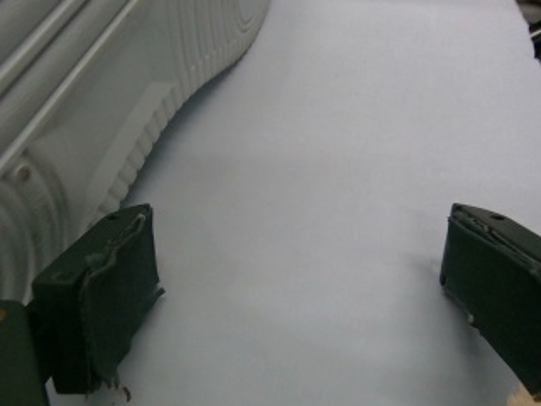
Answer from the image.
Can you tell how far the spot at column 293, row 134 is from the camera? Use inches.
~5.1 in
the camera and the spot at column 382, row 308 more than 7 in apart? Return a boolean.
false
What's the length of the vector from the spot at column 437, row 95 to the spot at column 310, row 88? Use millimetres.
~52 mm
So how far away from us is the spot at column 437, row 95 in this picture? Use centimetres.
~15.1 cm
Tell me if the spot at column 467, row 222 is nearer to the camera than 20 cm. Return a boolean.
true
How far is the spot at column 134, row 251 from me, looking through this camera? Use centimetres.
~7.7 cm
